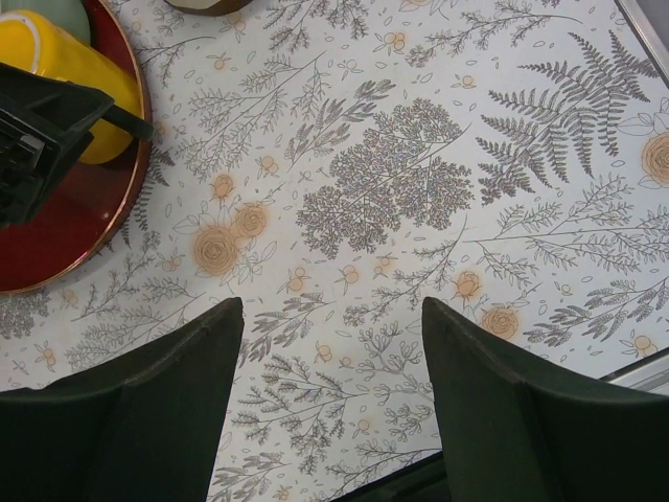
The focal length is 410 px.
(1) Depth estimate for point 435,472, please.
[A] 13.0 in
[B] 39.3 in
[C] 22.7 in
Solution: A
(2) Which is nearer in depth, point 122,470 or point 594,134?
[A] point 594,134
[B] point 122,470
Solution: B
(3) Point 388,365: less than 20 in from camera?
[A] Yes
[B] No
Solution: A
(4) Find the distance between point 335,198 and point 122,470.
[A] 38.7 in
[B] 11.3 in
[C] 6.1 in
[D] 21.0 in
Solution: B
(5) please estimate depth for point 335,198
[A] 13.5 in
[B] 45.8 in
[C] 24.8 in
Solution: A
